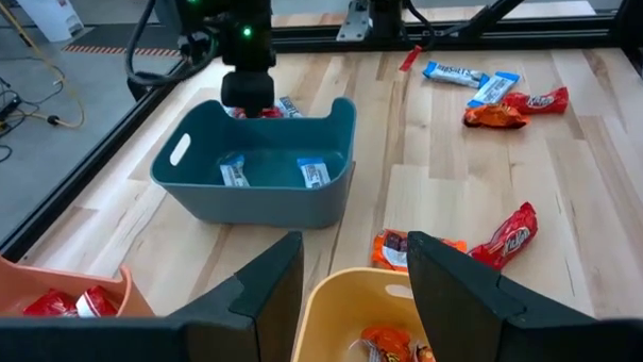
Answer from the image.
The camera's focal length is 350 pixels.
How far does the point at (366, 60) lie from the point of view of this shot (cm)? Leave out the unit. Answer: 59.5
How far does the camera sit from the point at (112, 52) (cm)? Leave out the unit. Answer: 292.8
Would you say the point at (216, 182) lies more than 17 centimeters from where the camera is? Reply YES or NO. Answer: YES.
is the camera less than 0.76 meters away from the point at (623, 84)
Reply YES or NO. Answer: YES.
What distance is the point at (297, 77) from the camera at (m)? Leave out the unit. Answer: 0.588
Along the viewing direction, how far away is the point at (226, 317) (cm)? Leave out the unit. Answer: 5.7
